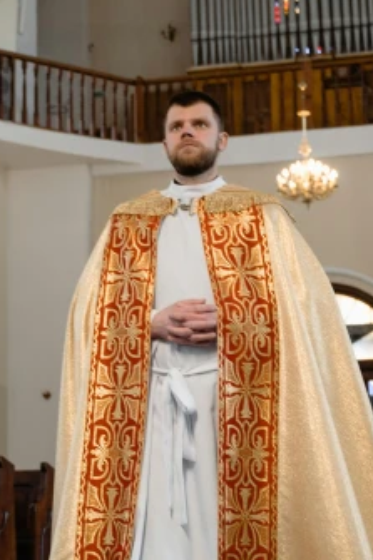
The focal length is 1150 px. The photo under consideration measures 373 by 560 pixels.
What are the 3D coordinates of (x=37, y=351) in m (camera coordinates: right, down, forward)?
(-1.67, 0.81, 12.88)

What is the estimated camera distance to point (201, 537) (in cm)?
280

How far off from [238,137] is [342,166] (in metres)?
1.24

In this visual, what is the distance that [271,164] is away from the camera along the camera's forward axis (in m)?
13.4

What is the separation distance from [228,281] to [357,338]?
10191mm

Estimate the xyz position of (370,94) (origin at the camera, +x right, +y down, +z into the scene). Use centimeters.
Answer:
(214, -216, 1353)

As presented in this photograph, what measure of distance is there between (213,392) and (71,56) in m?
13.9

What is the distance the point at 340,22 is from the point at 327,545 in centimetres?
1328

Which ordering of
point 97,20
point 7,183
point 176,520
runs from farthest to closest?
point 97,20
point 7,183
point 176,520

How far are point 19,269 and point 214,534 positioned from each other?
34.6 feet

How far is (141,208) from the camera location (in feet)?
10.5

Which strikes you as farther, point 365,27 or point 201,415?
point 365,27

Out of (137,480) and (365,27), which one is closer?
(137,480)

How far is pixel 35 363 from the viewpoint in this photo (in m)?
12.8

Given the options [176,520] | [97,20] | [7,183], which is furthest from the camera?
[97,20]

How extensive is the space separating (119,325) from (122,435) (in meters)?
0.30

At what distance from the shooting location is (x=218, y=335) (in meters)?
2.99

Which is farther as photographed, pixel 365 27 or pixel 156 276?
pixel 365 27

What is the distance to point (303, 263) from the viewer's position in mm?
3120

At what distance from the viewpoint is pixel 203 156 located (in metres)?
3.16

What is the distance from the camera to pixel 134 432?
2.94 metres

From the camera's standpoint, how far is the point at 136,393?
297 cm

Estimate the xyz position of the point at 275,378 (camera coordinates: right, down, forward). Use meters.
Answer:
(0.23, 0.25, 2.97)
